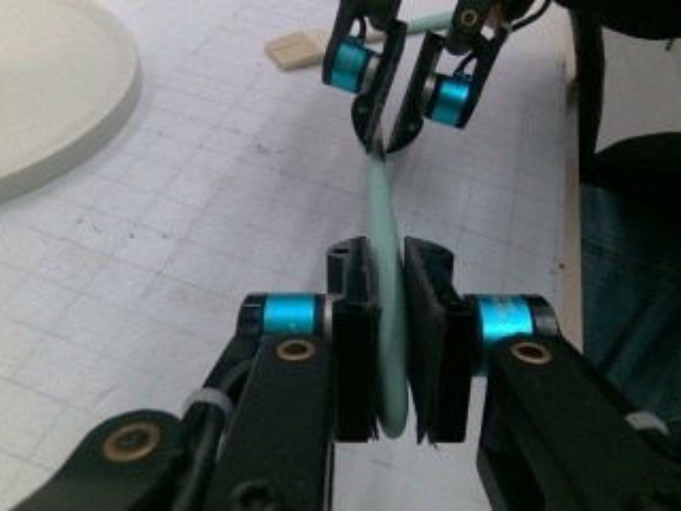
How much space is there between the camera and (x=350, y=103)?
0.917 ft

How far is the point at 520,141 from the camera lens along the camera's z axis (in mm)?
275

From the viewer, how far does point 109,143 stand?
23.7 cm

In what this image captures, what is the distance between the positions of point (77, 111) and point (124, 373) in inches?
5.71

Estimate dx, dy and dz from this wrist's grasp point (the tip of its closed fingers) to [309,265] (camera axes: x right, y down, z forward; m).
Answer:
(-0.023, -0.003, 0.091)

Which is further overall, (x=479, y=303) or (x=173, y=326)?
(x=173, y=326)

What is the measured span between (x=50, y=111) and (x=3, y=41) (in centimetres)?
7.5

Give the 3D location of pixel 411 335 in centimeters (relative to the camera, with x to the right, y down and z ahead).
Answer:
(1.5, 1.6, 9.4)

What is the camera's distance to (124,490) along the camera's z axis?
0.05 m

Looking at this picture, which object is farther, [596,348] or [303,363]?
[596,348]

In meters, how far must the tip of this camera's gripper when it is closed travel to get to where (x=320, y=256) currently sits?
0.10

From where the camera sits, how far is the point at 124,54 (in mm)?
268

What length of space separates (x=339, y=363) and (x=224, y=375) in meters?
0.02

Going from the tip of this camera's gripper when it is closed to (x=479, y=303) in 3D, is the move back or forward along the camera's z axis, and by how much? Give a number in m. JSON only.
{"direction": "back", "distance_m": 0.031}

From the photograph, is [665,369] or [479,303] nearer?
[479,303]

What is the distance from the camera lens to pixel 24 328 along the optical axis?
17.2cm

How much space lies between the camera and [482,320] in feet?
0.26

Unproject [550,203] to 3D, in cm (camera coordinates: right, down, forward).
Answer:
(11.1, -2.8, 24.5)

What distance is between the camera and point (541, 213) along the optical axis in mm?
240

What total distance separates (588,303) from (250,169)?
23.5cm

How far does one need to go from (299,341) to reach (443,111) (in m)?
0.11

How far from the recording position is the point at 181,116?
0.26 metres

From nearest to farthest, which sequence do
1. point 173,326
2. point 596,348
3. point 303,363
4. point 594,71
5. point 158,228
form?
point 303,363
point 173,326
point 158,228
point 596,348
point 594,71

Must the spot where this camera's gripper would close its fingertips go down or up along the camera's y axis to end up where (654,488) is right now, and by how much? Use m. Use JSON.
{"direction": "down", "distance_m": 0.017}

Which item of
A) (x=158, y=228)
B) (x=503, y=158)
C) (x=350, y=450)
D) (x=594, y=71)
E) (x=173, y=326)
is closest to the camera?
(x=350, y=450)

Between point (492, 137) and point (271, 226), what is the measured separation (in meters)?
0.15

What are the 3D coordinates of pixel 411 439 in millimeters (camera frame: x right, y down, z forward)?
(25, 65, 163)
